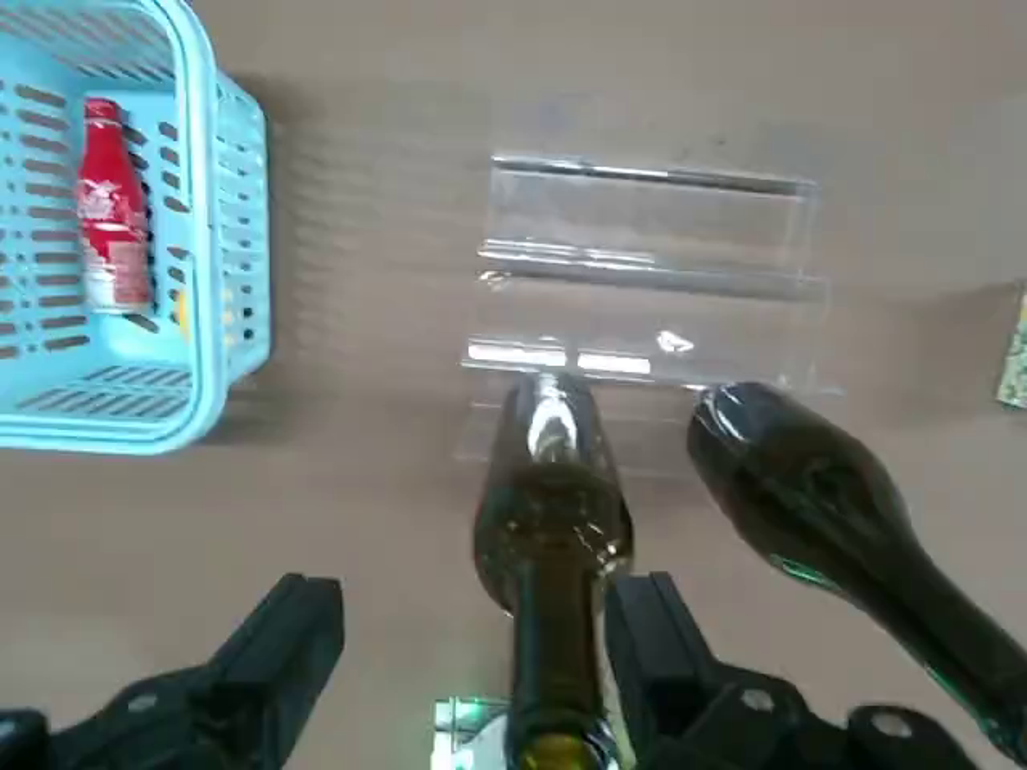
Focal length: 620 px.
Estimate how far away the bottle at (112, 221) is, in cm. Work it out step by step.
Actual size ~ 18.5 cm
Opposite edges: (104, 100), (119, 313)
Size in the image = sqrt((119 - 104)**2 + (313 - 100)**2) = 214 px
Distance from the camera = focal length * actual size / size in the image = 620 * 18.5 / 214 = 53.6 cm
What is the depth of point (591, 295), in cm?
59.3
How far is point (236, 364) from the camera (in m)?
0.539
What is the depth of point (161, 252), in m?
0.592
